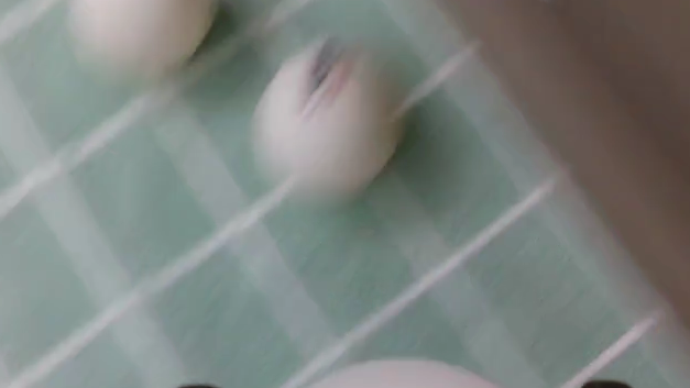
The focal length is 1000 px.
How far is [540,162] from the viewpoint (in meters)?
0.28

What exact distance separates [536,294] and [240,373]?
83 millimetres

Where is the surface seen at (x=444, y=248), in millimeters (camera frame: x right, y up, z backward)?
(27, -15, -272)

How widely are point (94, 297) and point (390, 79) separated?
0.336ft

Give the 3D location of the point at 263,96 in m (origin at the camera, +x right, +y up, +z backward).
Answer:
(-0.023, 0.028, -0.288)

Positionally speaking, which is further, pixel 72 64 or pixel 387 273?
pixel 72 64

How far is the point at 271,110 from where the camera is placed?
0.28m

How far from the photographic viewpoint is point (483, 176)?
0.28m

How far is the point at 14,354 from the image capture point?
0.27 m

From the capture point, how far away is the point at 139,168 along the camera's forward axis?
0.28 metres

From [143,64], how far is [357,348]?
102mm

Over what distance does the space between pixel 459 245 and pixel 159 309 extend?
0.276 ft

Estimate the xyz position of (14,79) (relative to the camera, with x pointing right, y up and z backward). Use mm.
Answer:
(-96, 33, -292)

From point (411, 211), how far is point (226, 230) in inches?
2.03

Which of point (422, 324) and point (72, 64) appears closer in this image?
point (422, 324)

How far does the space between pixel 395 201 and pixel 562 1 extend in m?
0.07

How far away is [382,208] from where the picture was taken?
0.28m

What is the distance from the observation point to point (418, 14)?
0.942 ft

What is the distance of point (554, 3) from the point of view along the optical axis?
0.929ft

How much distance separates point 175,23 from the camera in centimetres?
28.7

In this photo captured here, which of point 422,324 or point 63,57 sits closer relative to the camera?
point 422,324
